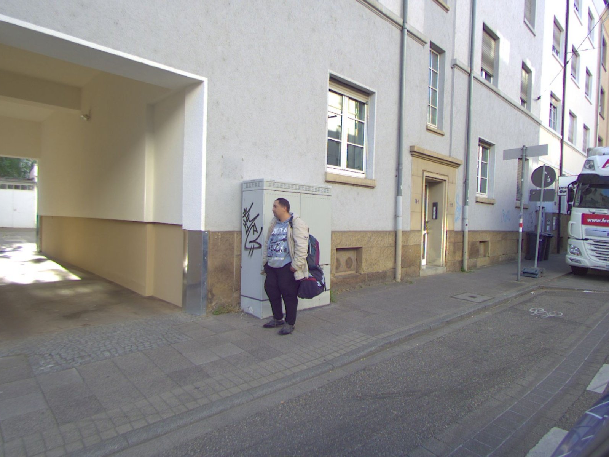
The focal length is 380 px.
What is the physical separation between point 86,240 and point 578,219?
13153 millimetres

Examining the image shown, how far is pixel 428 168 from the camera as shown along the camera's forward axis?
30.6ft

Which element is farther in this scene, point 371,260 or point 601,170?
point 601,170

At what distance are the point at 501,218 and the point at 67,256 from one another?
44.2 feet

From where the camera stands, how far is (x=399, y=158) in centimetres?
837

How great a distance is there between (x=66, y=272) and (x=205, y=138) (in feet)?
17.4

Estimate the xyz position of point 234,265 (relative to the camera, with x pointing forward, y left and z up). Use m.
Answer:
(5.41, 1.01, -0.50)

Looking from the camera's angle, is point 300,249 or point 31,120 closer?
point 300,249

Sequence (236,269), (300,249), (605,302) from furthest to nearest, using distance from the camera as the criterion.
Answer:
(605,302), (236,269), (300,249)

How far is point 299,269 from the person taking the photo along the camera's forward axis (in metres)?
4.45

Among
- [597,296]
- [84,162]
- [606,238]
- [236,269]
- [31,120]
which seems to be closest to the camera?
[236,269]

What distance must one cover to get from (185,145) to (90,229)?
15.6 ft

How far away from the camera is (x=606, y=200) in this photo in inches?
418

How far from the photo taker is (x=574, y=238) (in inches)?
438

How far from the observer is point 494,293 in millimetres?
7579

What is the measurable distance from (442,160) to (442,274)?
2805 mm

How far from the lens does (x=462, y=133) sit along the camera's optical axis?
10556mm

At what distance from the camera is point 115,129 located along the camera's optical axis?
709 centimetres

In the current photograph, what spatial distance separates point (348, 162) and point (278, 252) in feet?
12.4

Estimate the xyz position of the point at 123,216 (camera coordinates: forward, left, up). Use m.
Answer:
(6.84, 3.32, 0.21)

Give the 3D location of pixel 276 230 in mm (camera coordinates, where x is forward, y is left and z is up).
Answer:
(4678, 349, -30)

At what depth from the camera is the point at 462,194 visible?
425 inches

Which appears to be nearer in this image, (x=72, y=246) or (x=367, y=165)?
(x=367, y=165)
